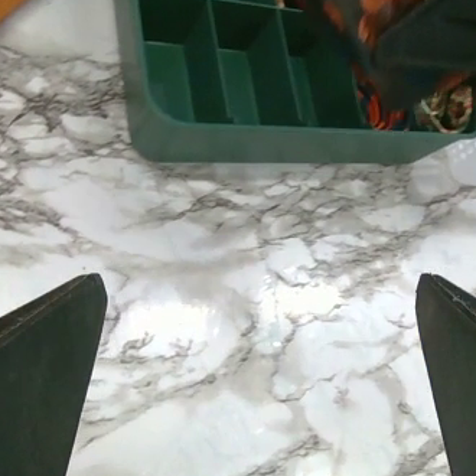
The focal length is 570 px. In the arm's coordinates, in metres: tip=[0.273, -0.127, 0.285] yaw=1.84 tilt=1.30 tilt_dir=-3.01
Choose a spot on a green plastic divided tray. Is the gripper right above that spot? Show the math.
Green plastic divided tray: at (266, 64)
Where the gripper would land: (92, 386)
Error right in the image: about 0.103 m
Error up in the image: about 0.264 m
Image right, in the arm's axes = (cos(yaw), sin(yaw)) = (cos(1.84), sin(1.84)) = (-0.266, 0.964)
Image up, in the arm's axes = (-sin(yaw), cos(yaw)) = (-0.964, -0.266)
Move = error right * image right + error up * image up = 0.103 * (-0.266, 0.964) + 0.264 * (-0.964, -0.266) = (-0.282, 0.029) m
Goal = tip + move = (0.273, -0.127) + (-0.282, 0.029) = (-0.009, -0.098) m
Distance to move = sqrt((-0.282)^2 + 0.029^2) = 0.283 m
Lined up (within 0.02 m)? 0.283 >= 0.02, so no
